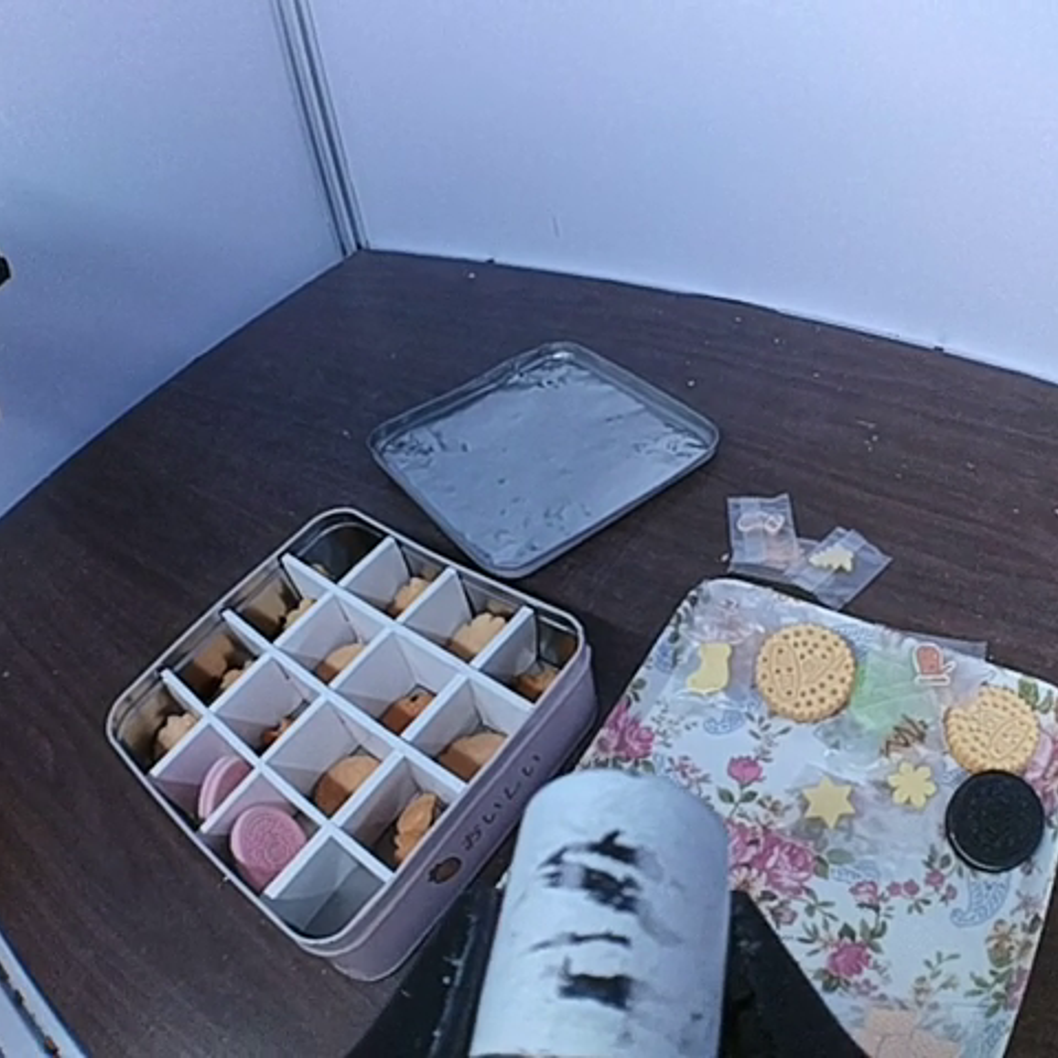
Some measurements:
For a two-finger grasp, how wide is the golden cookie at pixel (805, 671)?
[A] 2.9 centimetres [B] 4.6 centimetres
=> B
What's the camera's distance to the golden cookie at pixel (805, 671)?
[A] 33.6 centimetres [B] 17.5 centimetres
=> A
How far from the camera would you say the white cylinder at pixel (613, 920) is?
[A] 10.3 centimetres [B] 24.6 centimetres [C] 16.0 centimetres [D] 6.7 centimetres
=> D
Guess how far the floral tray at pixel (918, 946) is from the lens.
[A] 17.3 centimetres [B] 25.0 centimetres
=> B
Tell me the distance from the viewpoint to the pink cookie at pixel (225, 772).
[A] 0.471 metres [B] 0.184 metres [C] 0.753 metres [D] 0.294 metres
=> D
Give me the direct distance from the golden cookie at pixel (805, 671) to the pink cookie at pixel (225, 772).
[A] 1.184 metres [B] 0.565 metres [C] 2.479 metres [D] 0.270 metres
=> D
